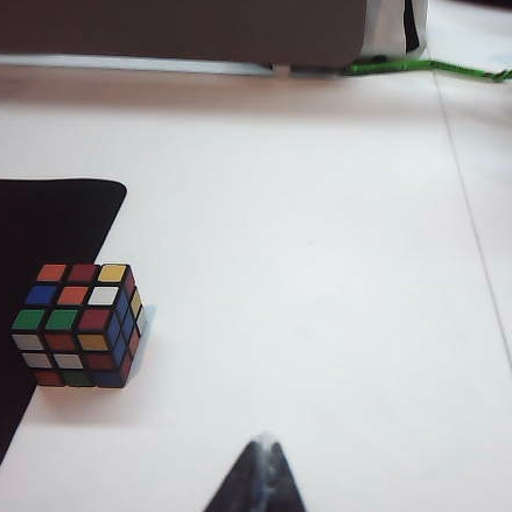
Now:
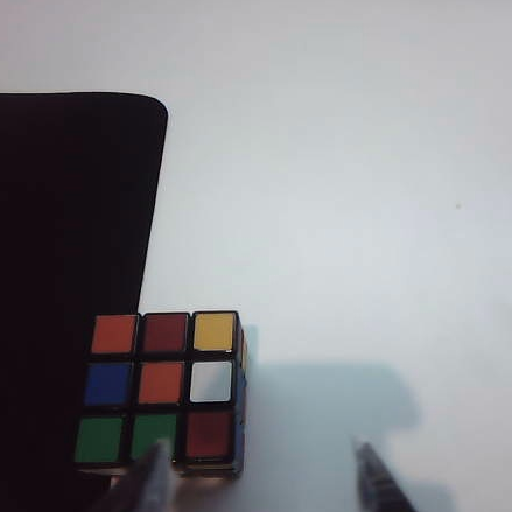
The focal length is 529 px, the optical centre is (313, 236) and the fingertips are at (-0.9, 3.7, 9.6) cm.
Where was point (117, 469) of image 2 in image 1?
[35, 335]
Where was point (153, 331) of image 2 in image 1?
[75, 271]
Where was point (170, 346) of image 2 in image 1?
[84, 278]
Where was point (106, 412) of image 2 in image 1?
[36, 307]
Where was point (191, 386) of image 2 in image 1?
[90, 297]
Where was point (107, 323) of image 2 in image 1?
[49, 267]
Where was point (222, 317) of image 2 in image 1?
[118, 266]
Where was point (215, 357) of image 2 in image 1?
[109, 284]
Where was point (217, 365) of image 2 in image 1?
[109, 288]
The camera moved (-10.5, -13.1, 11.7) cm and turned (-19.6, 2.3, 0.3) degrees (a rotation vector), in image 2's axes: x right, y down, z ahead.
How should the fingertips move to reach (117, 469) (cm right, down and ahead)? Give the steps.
Same point in image 1: (35, 335)
Lens distortion: small
With the camera's turn undone = (35, 335) rotated by (19.6, -2.3, -0.3) degrees = (9, 154)
Shift in y = 154 - 469 = -315 px
Pixels from centre = 154 - 236 = -82 px
Depth = (focal length × move down - pixels from centre × move ahead) / shift = (529 × (-13.1) - (-82) × 11.7) / (-315) = (-6929.9 - (-959.4)) / (-315) = -5970.5 / (-315) = 19.0 cm
Right of the camera = (x - centre x) × depth / focal length = (117 - 313) × 19.0 / 529 = -7.0 cm
Down from the camera = (y - centre y) × depth / focal length = (469 - 236) × 19.0 / 529 = 8.4 cm
From the fingertips = (right, down, depth) - fingertips = (-7.0, 8.4, 19.0) - (-0.9, 3.7, 9.6) = (-6.1, 4.7, 9.4) cm
Between the fingers? no
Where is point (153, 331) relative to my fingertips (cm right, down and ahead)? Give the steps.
Same point in image 1: (75, 271)
Lens distortion: small
With the camera's turn undone = (75, 271) rotated by (19.6, -2.3, -0.3) degrees = (39, 86)
Shift in y = 86 - 331 = -245 px
Pixels from centre = 86 - 236 = -150 px
Depth = (focal length × move down - pixels from centre × move ahead) / shift = (529 × (-13.1) - (-150) × 11.7) / (-245) = (-6929.9 - (-1755)) / (-245) = -5174.9 / (-245) = 21.1 cm
Right of the camera = (x - centre x) × depth / focal length = (153 - 313) × 21.1 / 529 = -6.4 cm
Down from the camera = (y - centre y) × depth / focal length = (331 - 236) × 21.1 / 529 = 3.8 cm
From the fingertips = (right, down, depth) - fingertips = (-6.4, 3.8, 21.1) - (-0.9, 3.7, 9.6) = (-5.5, 0.1, 11.5) cm
Between the fingers? no
